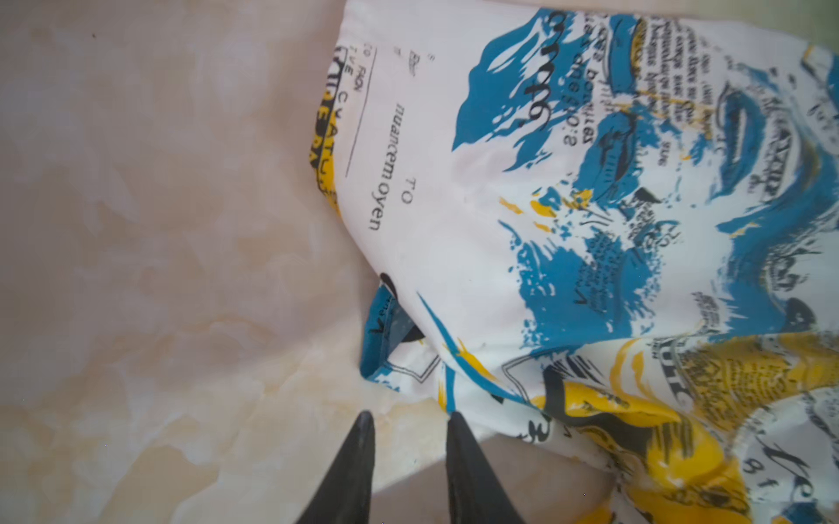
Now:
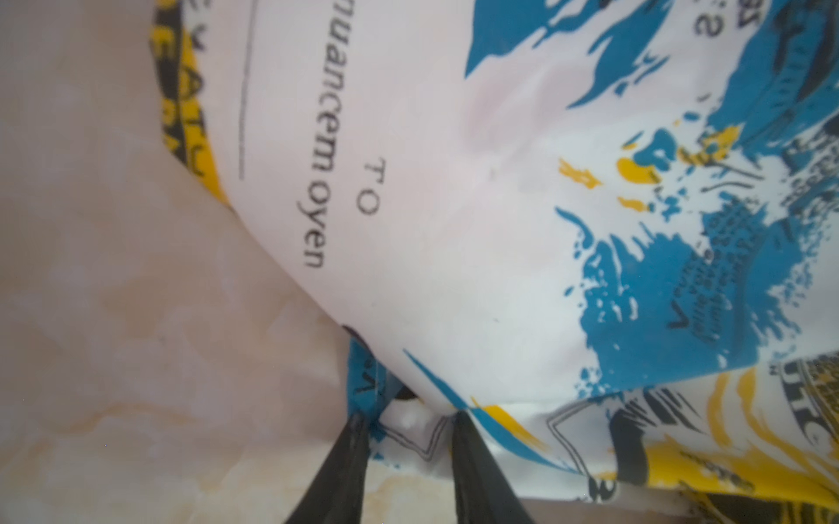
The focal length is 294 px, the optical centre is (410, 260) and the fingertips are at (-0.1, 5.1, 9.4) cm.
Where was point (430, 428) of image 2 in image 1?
[427, 361]
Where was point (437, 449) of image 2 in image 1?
[432, 376]
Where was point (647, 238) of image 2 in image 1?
[553, 248]
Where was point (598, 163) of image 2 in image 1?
[520, 201]
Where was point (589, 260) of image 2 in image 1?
[520, 252]
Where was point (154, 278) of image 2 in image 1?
[270, 234]
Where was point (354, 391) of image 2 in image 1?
[370, 331]
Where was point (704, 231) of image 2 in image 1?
[588, 249]
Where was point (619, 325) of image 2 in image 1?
[544, 297]
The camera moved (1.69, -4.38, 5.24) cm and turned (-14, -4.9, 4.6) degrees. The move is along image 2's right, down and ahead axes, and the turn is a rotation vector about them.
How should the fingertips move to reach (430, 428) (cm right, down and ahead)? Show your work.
In image 1: (427, 361)
Lens distortion: small
Without the rotation = (427, 361) rotated by (14, 4.9, -4.6) degrees = (456, 284)
Shift in y = 284 − 428 = -144 px
Pixels from centre = 284 − 260 = 24 px
Depth = (focal length × move down − pixels from centre × move ahead) / shift = (294 × (-4.38) − 24 × 5.24) / (-144) = (-1287.72 − 125.76) / (-144) = -1413.48 / (-144) = 9.8 cm
Right of the camera ≈ 0.7 cm
Down from the camera ≈ 5.3 cm
From the fingertips = (right, down, depth) − fingertips = (0.7, 5.3, 9.8) − (-0.1, 5.1, 9.4) = (0.8, 0.2, 0.4) cm
Between the fingers? yes
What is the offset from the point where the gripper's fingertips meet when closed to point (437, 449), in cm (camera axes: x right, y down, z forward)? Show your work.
In image 1: (432, 376)
Lens distortion: small
Without the rotation = (432, 376) rotated by (14, 4.9, -4.6) degrees = (461, 297)
Shift in y = 297 − 449 = -152 px
Pixels from centre = 297 − 260 = 37 px
Depth = (focal length × move down − pixels from centre × move ahead) / shift = (294 × (-4.38) − 37 × 5.24) / (-152) = (-1287.72 − 193.88) / (-152) = -1481.6 / (-152) = 9.7 cm
Right of the camera ≈ 0.9 cm
Down from the camera ≈ 5.9 cm
From the fingertips = (right, down, depth) − fingertips = (0.9, 5.9, 9.7) − (-0.1, 5.1, 9.4) = (1.0, 0.8, 0.3) cm
Between the fingers? yes
